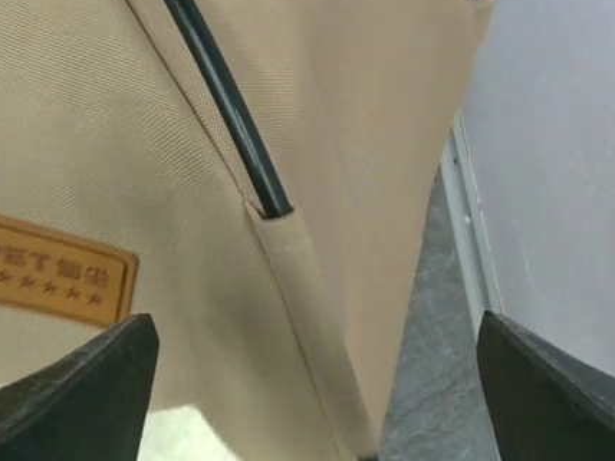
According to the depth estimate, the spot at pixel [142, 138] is 159 millimeters from the camera.
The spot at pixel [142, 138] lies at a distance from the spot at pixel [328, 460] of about 114 millimeters.
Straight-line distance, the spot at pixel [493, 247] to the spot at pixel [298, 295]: 422 millimeters.
